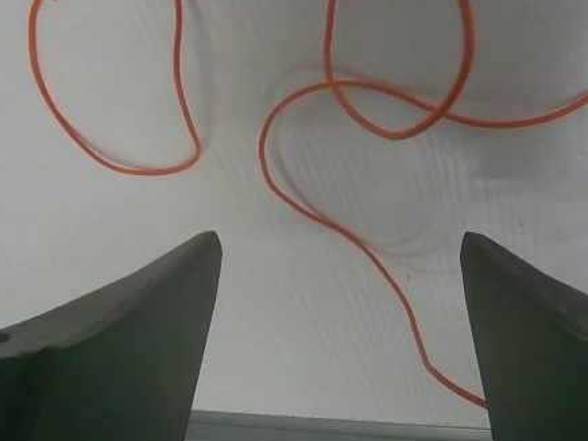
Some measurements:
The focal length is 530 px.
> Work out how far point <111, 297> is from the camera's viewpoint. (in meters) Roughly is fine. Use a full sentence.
The distance from the camera to point <111, 297> is 0.10 meters.
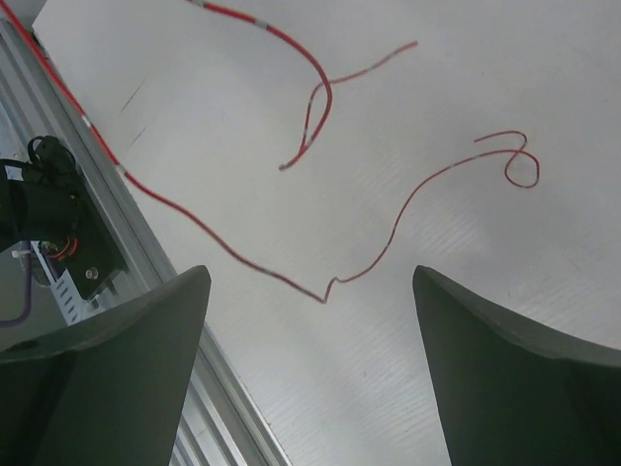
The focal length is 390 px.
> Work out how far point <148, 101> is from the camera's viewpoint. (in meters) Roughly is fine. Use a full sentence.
The distance from the camera to point <148, 101> is 0.40 meters.
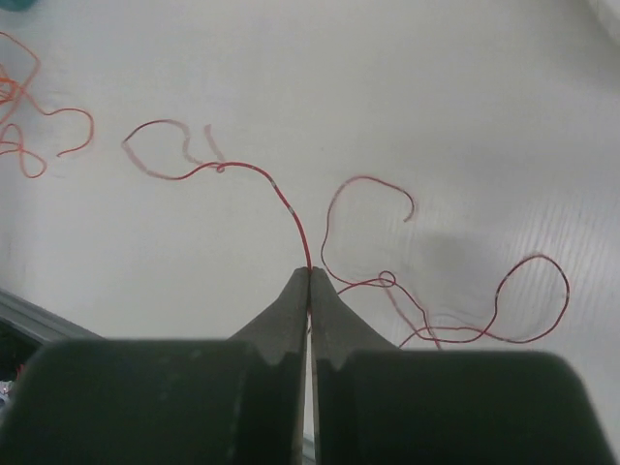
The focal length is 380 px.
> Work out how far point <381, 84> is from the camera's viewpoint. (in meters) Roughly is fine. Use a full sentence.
The distance from the camera to point <381, 84> is 0.31 meters.
